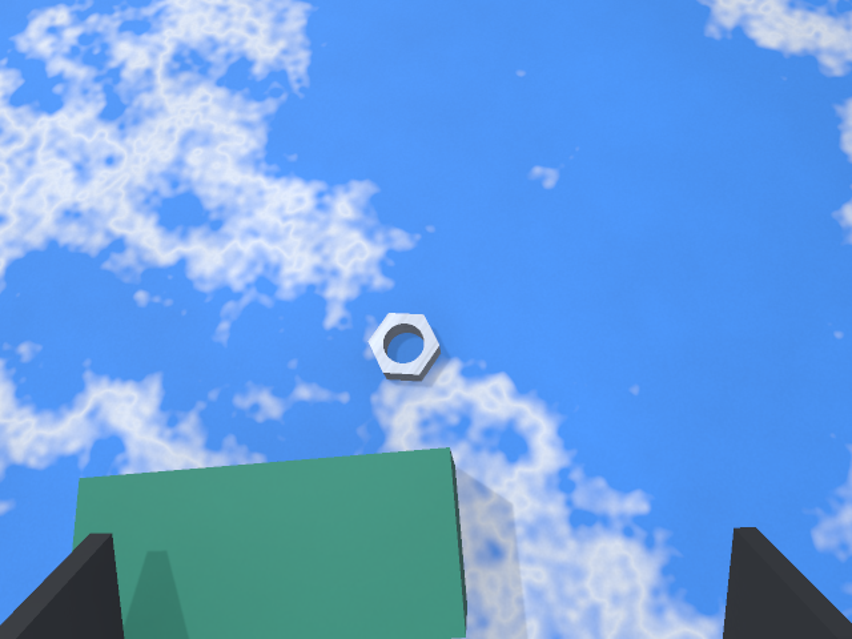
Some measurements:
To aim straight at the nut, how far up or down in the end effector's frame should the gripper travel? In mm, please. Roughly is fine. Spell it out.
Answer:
Thirty-two millimetres up.
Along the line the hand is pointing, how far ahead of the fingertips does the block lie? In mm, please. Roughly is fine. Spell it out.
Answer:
Eight millimetres.
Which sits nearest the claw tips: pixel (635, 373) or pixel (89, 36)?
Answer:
Pixel (635, 373).
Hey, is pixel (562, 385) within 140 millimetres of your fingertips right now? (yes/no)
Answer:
Yes.
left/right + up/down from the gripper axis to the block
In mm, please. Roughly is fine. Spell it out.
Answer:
Twenty-five millimetres to the left and three millimetres up.
